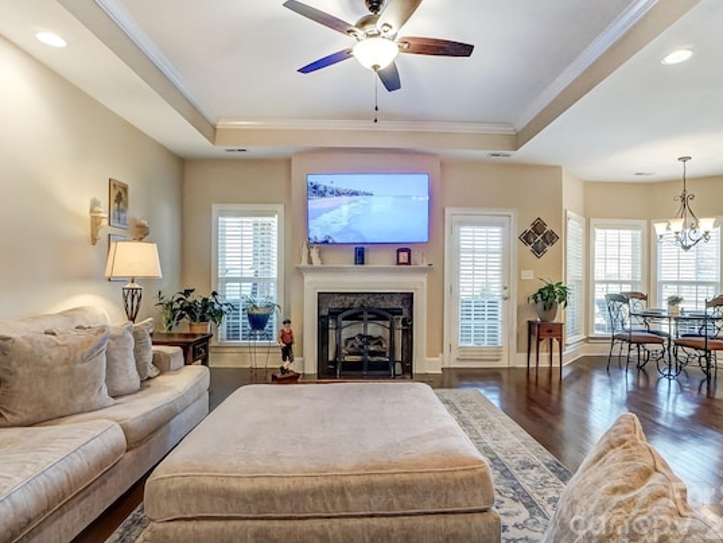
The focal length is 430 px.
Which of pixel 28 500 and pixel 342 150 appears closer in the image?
pixel 28 500

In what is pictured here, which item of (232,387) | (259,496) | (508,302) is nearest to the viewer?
(259,496)

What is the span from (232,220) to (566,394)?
4.50m

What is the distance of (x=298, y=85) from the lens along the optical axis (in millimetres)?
4041

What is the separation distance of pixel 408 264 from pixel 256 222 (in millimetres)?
2086

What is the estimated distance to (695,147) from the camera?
472 cm

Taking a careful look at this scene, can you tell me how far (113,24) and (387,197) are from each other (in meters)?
3.11

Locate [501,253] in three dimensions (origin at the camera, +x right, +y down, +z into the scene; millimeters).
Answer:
(1869, -232, 5644)

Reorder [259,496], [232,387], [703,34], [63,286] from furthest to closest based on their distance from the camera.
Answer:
[232,387], [63,286], [703,34], [259,496]

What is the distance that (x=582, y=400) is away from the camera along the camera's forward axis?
4.09m

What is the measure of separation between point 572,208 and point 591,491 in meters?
6.01

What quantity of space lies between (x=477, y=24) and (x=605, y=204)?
449 cm

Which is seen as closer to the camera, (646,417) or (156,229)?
(646,417)

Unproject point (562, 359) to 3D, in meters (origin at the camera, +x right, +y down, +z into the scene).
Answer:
(2.60, 1.13, 5.44)

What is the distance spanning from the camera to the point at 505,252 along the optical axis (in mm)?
5634

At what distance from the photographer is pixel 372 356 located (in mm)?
5309

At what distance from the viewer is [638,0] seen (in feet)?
8.81

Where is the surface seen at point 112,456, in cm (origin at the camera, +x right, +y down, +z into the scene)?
(-121, 90, 214)

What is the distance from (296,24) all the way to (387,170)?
2.43m

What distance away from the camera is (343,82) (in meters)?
3.94

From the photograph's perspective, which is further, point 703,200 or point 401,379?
point 703,200

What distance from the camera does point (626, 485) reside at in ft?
2.30

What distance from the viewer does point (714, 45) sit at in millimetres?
2698
